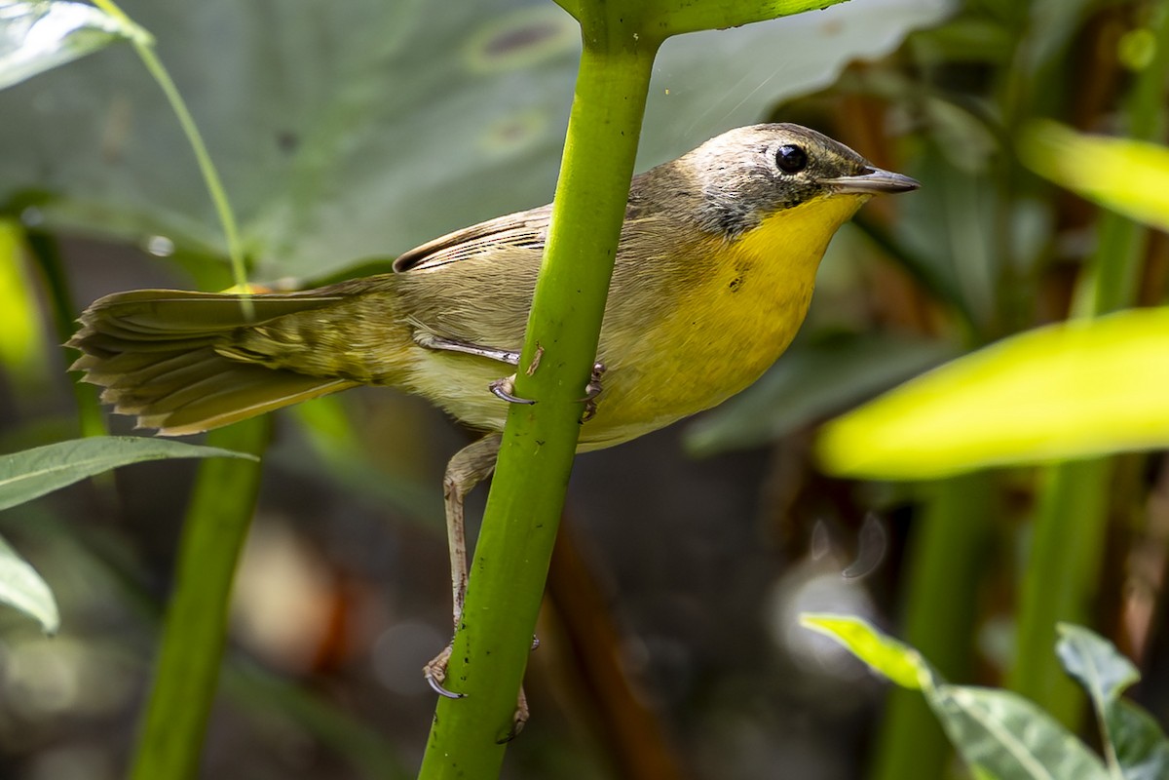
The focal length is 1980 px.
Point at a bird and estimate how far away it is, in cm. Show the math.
Pixel: (475, 310)
Endpoints: (101, 398), (914, 187)
Apparent size = √((914 - 101)² + (398 - 187)²) = 840 px
True size ≈ 11.7 cm
Depth = focal length · true size / apparent size = 1980 · 11.7 / 840 = 27.6 cm
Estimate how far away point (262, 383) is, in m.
0.30
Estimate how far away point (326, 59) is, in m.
0.37
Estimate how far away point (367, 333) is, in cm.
28.8
